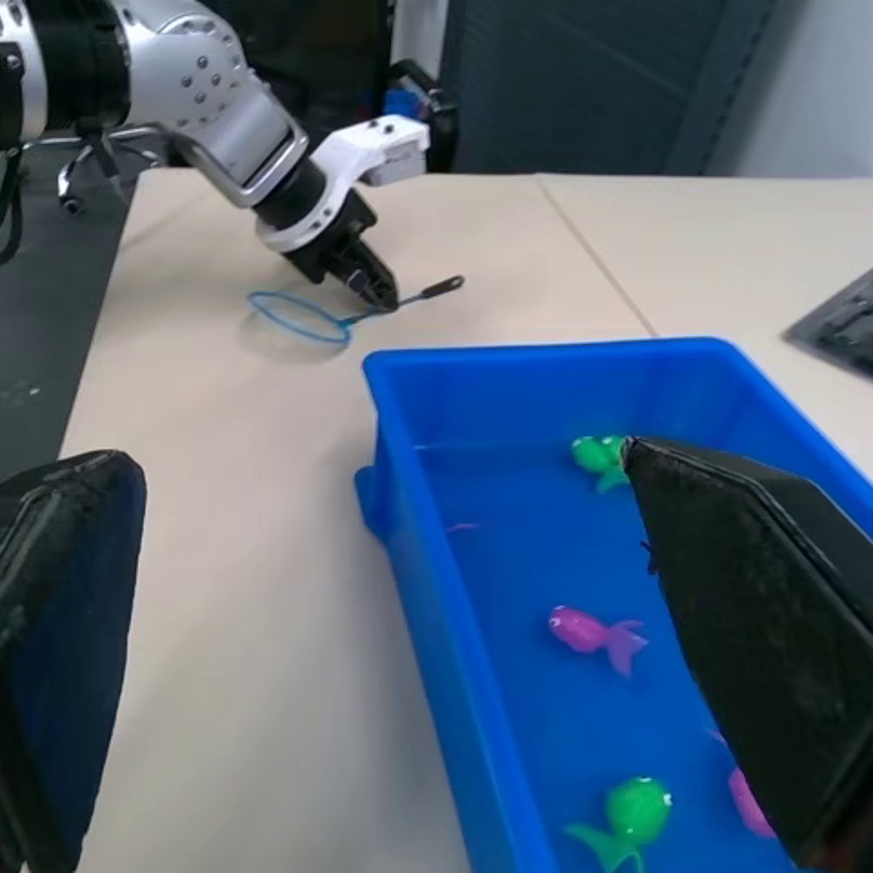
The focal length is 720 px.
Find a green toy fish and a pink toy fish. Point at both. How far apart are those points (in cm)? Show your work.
Green toy fish: pixel (597, 453), depth: about 36.7 cm
Pink toy fish: pixel (573, 626), depth: about 28.6 cm
Difference across the image: about 7.6 cm
Depth difference = 36.7 - 28.6 = 8.1 cm
Total distance = sqrt(difference across the image^2 + depth difference^2) = sqrt(7.6^2 + 8.1^2) = 11.1 cm
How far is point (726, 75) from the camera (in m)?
0.89
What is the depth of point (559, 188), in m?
0.72
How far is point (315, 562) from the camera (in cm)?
34.0
